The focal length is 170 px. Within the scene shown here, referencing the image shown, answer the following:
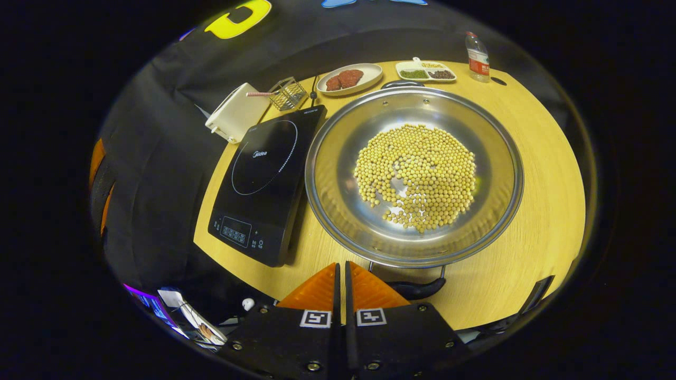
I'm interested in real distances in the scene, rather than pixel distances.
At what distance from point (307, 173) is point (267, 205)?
90 millimetres

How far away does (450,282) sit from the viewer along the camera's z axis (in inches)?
5.86

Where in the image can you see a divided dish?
(425, 72)

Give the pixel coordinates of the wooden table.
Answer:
[528, 254]

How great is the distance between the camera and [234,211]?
28.3 centimetres

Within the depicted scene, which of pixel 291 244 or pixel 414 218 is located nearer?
pixel 414 218

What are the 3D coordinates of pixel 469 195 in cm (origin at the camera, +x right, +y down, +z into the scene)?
(16.9, 0.1, 17.1)

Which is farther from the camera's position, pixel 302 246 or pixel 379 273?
pixel 302 246

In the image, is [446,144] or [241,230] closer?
[446,144]

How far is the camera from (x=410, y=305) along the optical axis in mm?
63

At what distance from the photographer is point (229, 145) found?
1.805 feet

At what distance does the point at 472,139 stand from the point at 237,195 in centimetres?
43.1

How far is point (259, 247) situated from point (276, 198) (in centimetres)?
9.2

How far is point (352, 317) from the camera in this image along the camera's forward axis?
6.3cm

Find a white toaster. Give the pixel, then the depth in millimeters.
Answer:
(235, 113), 398 millimeters

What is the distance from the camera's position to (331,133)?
0.255 metres

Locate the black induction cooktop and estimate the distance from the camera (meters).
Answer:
(263,179), 0.279 meters

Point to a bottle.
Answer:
(478,50)

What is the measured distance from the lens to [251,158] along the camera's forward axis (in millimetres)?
328

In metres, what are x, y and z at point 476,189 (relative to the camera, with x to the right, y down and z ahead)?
(0.179, -0.007, 0.168)

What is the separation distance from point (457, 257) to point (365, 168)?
19.0 cm

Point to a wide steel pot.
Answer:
(338, 159)

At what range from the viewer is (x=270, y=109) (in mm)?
501
